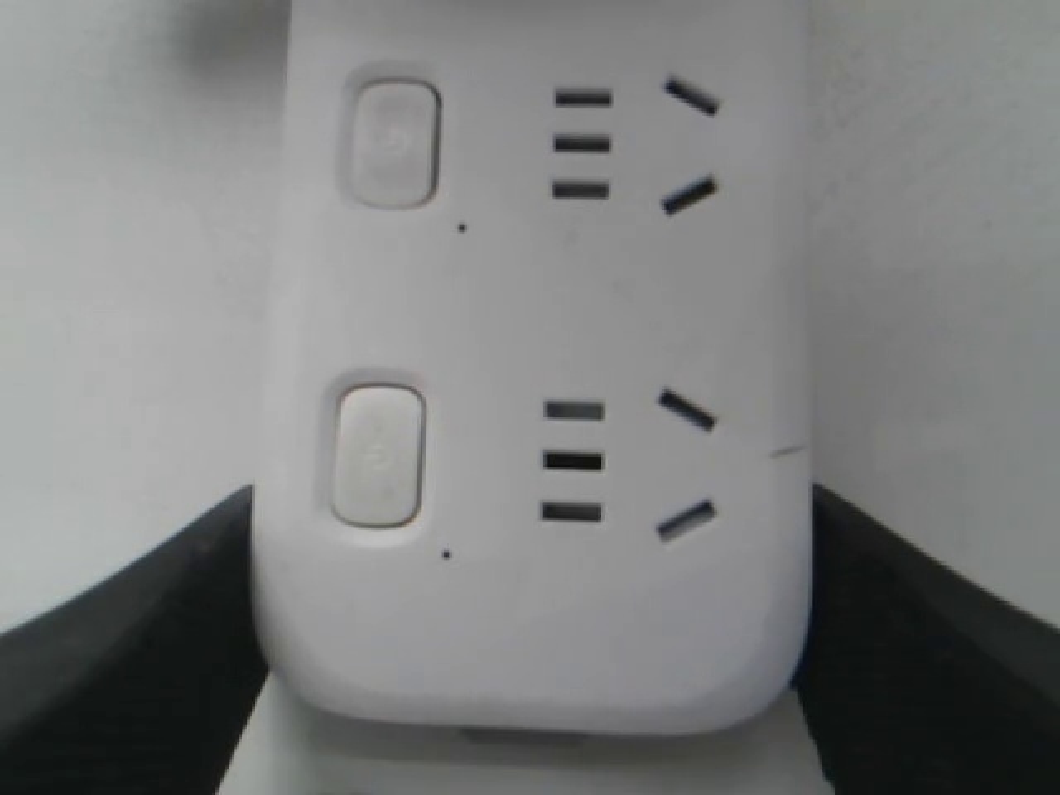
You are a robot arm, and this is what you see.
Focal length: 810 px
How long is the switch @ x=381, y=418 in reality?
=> around 17 millimeters
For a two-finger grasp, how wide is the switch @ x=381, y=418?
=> around 10 millimeters
